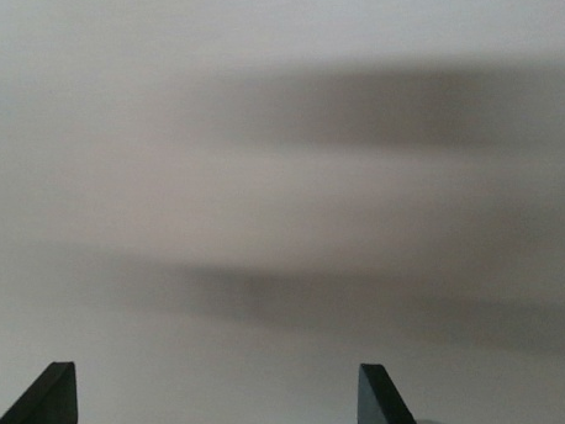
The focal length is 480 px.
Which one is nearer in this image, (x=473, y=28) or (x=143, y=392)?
(x=473, y=28)

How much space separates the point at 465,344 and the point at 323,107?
0.392 feet

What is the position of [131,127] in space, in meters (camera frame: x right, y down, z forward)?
(-0.069, -0.038, 0.212)

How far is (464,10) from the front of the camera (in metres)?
0.17

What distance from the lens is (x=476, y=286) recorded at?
0.667 feet

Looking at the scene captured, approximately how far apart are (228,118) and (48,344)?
0.18 meters

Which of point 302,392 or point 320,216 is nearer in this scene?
point 320,216

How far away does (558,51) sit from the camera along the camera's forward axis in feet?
0.54

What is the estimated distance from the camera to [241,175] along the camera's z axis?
209 millimetres

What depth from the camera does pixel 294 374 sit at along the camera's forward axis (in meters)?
0.24

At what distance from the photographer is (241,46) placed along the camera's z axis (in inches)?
7.38

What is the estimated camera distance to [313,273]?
0.717ft

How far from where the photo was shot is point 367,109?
186mm

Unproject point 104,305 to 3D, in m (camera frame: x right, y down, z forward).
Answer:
(-0.097, 0.050, 0.254)

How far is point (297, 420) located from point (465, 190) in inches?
5.78

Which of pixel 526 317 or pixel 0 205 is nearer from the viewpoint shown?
pixel 526 317

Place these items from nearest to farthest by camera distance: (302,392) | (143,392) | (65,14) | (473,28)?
(473,28)
(65,14)
(302,392)
(143,392)

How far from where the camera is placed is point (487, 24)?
0.17 meters

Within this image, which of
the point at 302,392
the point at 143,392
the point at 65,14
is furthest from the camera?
the point at 143,392

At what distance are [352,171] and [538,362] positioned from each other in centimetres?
11.3

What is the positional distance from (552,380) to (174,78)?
20.5 centimetres

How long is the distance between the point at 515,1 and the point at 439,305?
0.12 meters

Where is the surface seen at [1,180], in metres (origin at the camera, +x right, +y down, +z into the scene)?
(-0.147, -0.016, 0.240)
